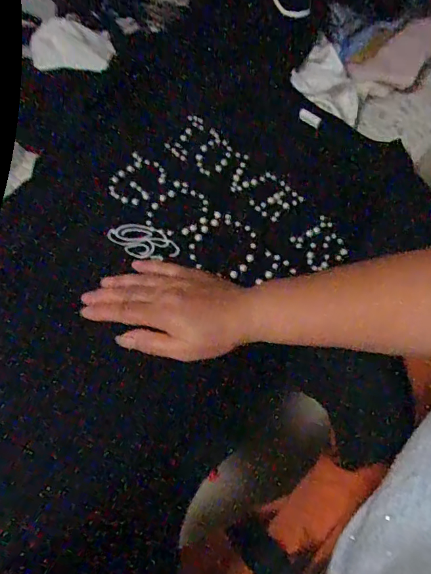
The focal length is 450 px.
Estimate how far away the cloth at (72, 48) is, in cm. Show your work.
Endpoints: (29, 48), (115, 50)
Physical size ~ 12.9 cm
Size in pixels = sqrt((115 - 29)**2 + (50 - 48)**2) = 86 px
Distance from the camera = focal length * physical size / size in pixels = 450 * 12.9 / 86 = 67.5 cm
